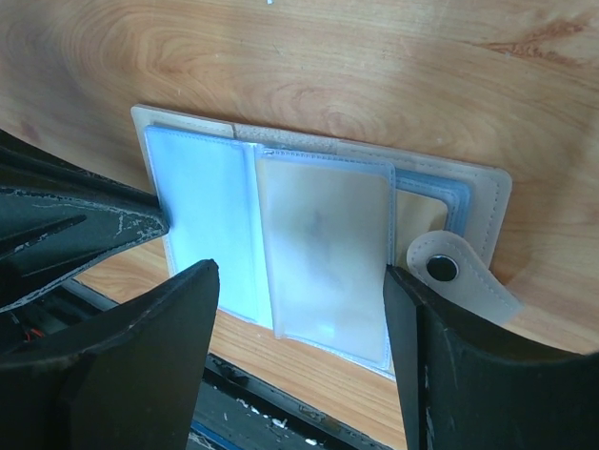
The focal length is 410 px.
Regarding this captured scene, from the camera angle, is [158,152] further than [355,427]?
No

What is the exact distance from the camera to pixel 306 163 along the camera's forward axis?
152mm

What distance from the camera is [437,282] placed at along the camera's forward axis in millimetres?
138

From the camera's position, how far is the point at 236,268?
196mm

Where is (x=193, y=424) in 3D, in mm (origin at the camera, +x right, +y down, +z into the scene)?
(-82, 155, 322)

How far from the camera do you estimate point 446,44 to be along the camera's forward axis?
11.5cm

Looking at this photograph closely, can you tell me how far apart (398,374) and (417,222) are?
0.05 meters

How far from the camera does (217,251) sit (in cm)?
19.7

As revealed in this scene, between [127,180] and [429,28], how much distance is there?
0.552 feet

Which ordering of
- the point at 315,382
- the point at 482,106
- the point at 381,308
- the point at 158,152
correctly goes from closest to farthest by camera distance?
the point at 482,106 → the point at 381,308 → the point at 158,152 → the point at 315,382

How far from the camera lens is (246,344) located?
238 millimetres

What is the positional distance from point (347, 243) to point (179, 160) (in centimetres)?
8.2

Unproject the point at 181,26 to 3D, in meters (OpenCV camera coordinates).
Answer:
(-0.045, -0.076, 0.157)

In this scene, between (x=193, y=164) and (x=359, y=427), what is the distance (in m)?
0.16

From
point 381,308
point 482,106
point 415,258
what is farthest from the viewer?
point 381,308

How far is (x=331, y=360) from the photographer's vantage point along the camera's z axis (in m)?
0.21

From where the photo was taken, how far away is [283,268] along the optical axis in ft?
0.59

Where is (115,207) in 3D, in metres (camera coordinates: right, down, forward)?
(-0.080, -0.008, 0.182)

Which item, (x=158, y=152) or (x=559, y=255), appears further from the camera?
(x=158, y=152)

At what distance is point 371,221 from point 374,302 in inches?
1.42

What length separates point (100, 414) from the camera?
0.236 ft

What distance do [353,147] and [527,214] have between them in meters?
0.06

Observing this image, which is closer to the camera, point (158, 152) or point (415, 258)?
point (415, 258)
